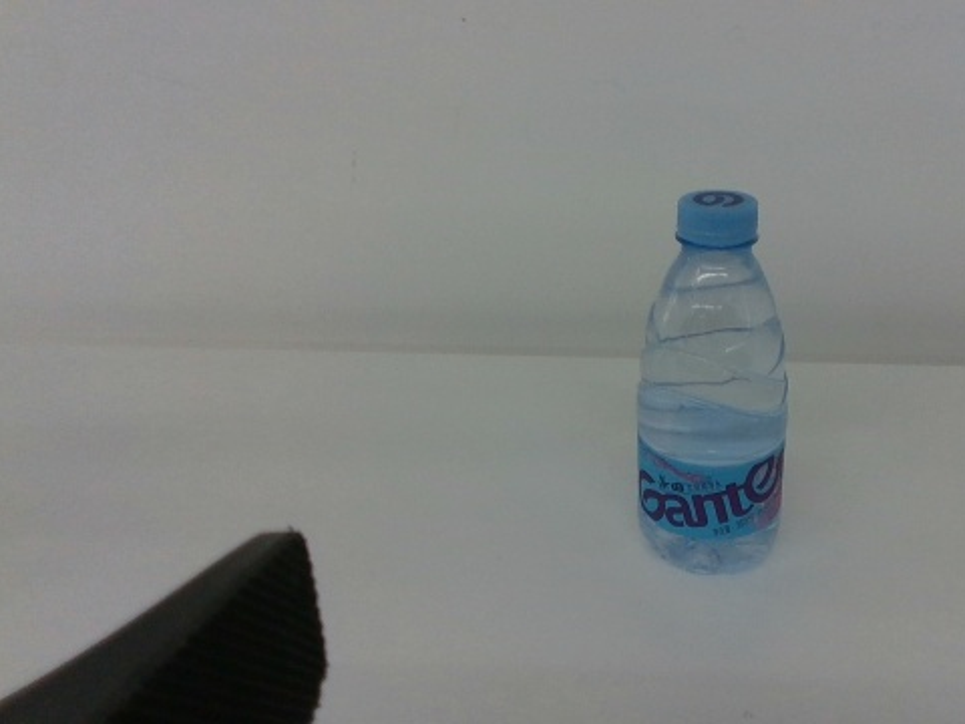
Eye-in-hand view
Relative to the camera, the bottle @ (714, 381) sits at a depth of 34.8 cm.
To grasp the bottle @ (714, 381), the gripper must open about 5.9 cm.
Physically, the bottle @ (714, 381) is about 16.1 cm in length.
